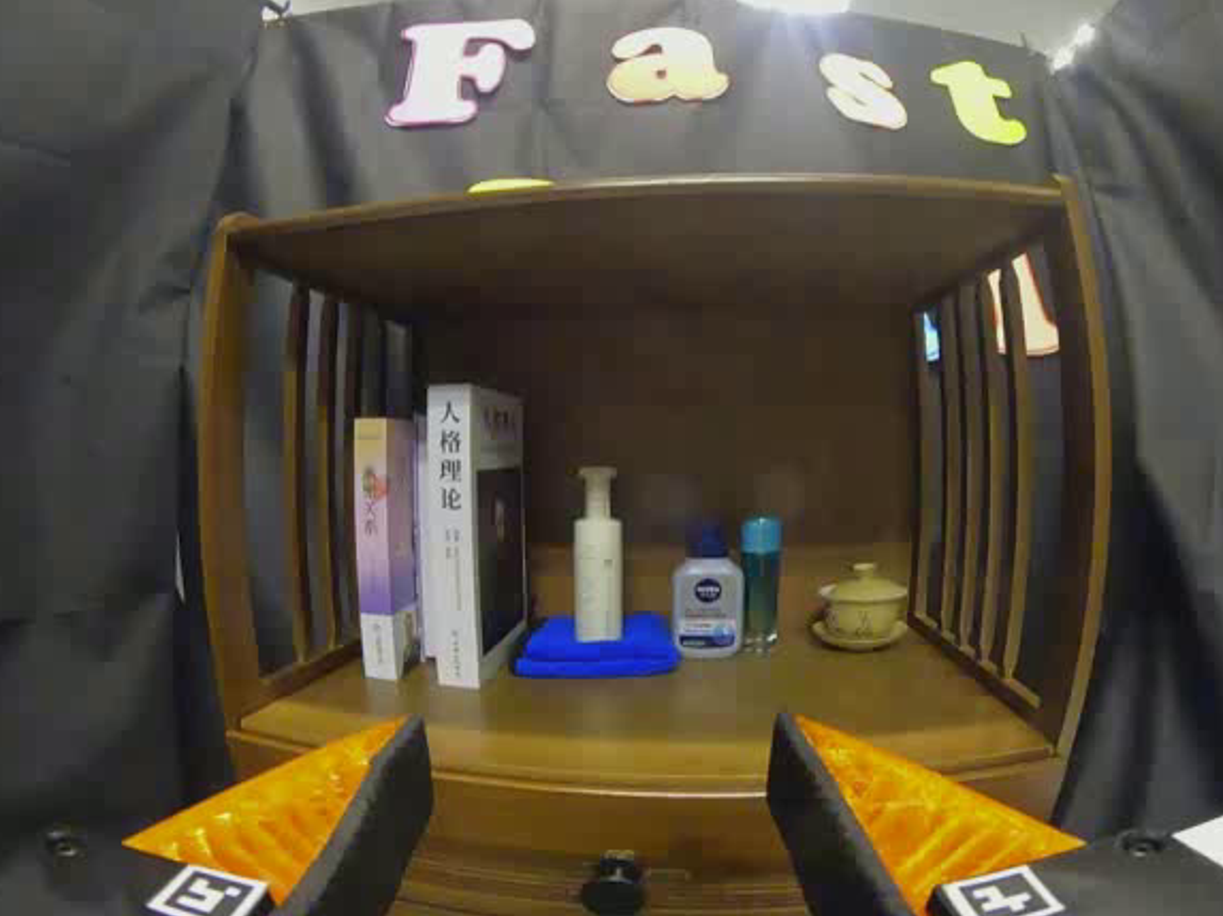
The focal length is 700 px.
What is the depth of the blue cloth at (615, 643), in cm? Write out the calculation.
Actual span ~ 12.2 cm
Edges: (526, 643), (673, 643)
Span in pixels = 673 - 526 = 147 px
Distance = focal length * actual span / span in pixels = 700 * 12.2 / 147 = 58.1 cm
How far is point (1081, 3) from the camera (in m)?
1.698
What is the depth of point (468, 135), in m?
1.179
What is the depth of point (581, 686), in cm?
52.1
